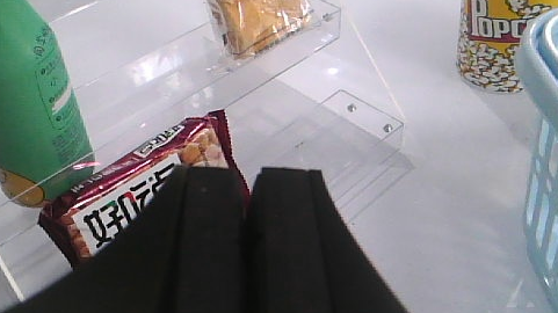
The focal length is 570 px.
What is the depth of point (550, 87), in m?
0.33
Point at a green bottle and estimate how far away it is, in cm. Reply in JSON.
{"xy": [4, 64], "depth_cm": 32.8}
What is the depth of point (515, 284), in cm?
43.2
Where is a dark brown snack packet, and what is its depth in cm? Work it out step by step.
Pixel: (82, 220)
Endpoints: (51, 237), (229, 135)
Apparent size = sqrt((229 - 51)^2 + (237 - 135)^2) = 205 px
Physical size ≈ 13.9 cm
Distance = focal length * physical size / apparent size = 570 * 13.9 / 205 = 38.6 cm
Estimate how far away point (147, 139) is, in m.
0.42
